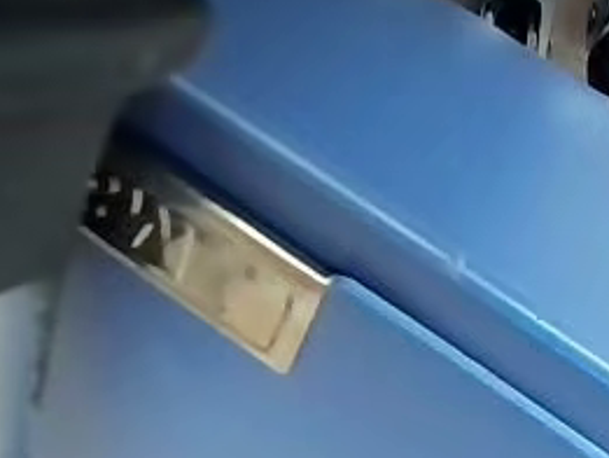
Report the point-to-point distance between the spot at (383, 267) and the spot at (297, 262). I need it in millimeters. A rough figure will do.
Around 10 mm.
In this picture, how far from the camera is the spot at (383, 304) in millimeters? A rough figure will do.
Around 83 mm.
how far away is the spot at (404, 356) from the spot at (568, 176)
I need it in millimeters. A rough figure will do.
Around 31 mm.
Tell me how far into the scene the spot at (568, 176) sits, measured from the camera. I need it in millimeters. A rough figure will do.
Around 90 mm.
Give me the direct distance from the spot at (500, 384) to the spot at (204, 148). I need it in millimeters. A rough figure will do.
Around 43 mm.
